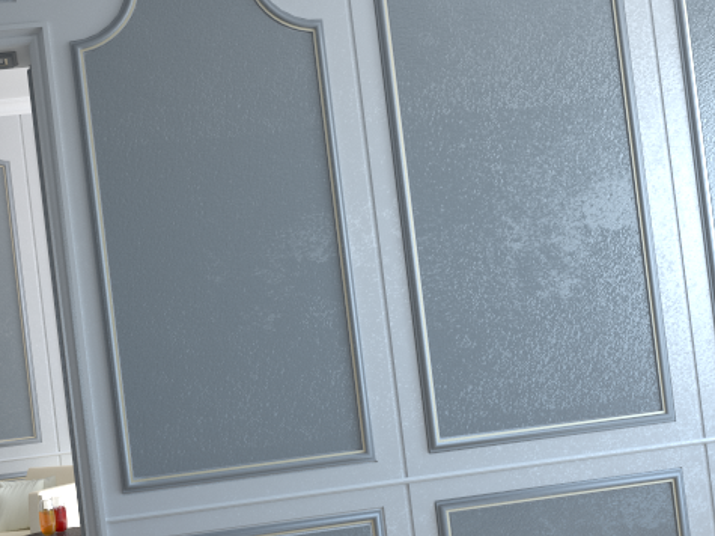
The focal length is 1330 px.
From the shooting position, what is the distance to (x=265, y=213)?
4.31 metres

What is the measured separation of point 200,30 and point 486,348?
139 centimetres

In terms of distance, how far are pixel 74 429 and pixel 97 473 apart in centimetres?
16

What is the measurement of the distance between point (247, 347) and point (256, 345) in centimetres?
3

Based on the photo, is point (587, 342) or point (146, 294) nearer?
point (146, 294)

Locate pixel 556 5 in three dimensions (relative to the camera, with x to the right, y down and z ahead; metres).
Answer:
(0.65, -0.87, 4.57)

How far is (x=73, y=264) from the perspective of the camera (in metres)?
4.15

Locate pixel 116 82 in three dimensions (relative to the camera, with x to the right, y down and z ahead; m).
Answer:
(-0.77, -0.59, 4.23)

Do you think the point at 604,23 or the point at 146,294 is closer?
the point at 146,294

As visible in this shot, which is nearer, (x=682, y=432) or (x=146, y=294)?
(x=146, y=294)

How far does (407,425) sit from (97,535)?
1.06 meters

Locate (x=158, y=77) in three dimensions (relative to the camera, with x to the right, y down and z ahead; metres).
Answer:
(-0.64, -0.61, 4.26)

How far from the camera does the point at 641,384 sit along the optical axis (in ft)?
14.9

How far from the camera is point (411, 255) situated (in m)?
4.39

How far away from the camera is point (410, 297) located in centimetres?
439

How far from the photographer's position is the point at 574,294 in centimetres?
451

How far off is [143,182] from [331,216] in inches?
24.3

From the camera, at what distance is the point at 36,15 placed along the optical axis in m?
4.19

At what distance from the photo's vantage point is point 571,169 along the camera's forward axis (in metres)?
4.54

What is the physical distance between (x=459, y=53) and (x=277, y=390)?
126 cm

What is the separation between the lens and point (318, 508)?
427 cm
